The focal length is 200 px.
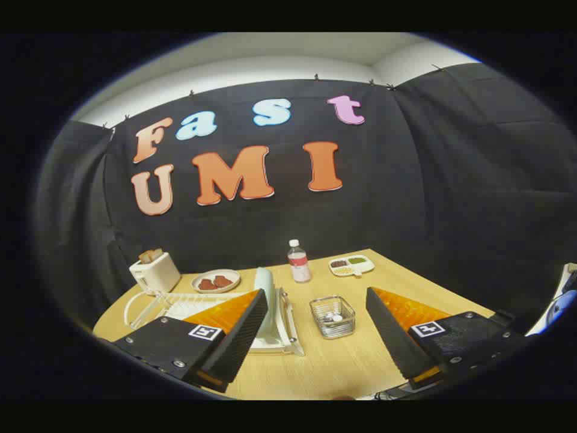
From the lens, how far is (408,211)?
83.9 cm

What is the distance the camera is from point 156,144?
2.477 feet

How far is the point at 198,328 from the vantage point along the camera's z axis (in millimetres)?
72

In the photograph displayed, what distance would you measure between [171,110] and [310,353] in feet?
4.014

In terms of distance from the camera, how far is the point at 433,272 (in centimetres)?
81.3

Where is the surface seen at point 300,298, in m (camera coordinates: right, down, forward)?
(0.029, 0.274, 0.529)

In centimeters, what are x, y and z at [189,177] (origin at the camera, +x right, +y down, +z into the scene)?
(-44.7, -20.0, 78.7)

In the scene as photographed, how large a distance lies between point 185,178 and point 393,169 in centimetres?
96.1

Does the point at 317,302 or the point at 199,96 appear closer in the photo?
the point at 317,302

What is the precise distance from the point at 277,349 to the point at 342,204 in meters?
0.690

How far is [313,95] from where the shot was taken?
2.539ft

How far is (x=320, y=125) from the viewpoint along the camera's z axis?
0.792 metres

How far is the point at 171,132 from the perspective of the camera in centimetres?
75.4

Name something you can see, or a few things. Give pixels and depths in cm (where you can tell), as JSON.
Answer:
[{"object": "water bottle", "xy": [299, 262]}, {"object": "wooden table", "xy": [329, 367], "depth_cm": 24.6}, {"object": "divided snack tray", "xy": [351, 265], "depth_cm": 67.7}, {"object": "small wire basket", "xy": [332, 317]}, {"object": "pale plate", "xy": [269, 327]}, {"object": "white toaster", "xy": [154, 271], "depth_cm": 56.4}]

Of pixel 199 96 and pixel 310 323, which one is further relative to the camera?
pixel 199 96

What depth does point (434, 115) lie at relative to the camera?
24.52 inches

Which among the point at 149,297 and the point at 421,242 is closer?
the point at 149,297

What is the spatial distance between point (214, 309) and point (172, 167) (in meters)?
0.897
